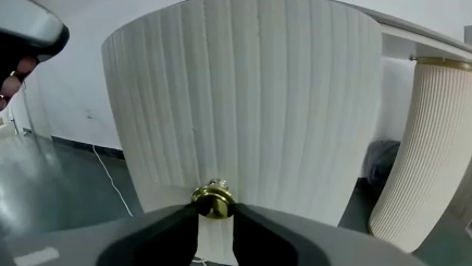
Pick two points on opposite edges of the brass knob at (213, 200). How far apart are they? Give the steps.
True span: about 2.1 cm
Edges: (205, 185), (222, 218)
Apparent span = sqrt((222 - 205)^2 + (218 - 185)^2) = 37 px
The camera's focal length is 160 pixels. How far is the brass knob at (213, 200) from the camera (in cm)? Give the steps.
Distance from the camera = focal length * true span / apparent span = 160 * 2.1 / 37 = 9.1 cm
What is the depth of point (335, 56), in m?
0.07
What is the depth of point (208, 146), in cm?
9.2
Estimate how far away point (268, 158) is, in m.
0.09
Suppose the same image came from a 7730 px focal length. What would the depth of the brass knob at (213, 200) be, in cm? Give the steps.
Distance from the camera = focal length * true span / apparent span = 7730 * 2.1 / 37 = 438.7 cm
